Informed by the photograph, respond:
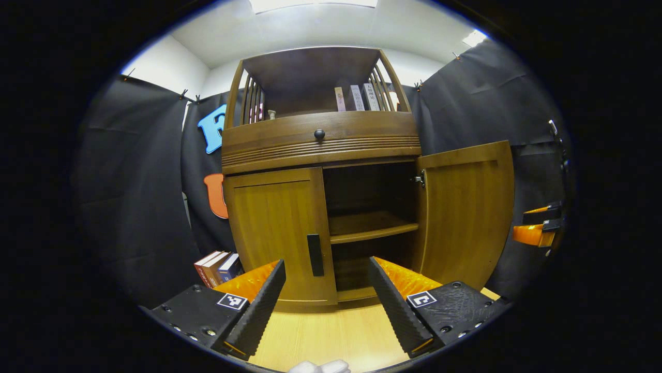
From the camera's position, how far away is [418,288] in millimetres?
81

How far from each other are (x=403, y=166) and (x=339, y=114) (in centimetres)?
27.4

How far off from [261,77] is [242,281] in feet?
2.680

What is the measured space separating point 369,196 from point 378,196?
0.049 m

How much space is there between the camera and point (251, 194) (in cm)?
38.7

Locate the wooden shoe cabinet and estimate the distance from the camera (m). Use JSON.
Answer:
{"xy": [320, 140], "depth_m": 0.381}

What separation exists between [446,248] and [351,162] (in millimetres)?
339

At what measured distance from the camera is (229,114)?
1.277ft

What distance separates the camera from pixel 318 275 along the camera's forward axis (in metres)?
0.384

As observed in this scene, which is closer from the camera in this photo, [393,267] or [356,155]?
[393,267]

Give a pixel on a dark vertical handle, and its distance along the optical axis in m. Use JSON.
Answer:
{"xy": [314, 255], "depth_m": 0.379}

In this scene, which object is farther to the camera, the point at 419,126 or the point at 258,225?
the point at 419,126

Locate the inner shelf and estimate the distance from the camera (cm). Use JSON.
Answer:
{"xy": [372, 228], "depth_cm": 46.6}

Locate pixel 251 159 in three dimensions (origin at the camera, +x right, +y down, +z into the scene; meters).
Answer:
(-0.194, -0.085, 0.375)

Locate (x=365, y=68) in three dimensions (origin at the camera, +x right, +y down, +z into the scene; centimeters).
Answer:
(16.3, -60.5, 52.9)

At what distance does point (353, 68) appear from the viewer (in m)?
0.537

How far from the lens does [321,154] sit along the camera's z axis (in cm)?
38.1

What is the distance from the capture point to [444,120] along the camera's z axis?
80.5 cm

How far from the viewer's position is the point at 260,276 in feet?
0.352

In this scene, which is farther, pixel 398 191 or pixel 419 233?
pixel 398 191
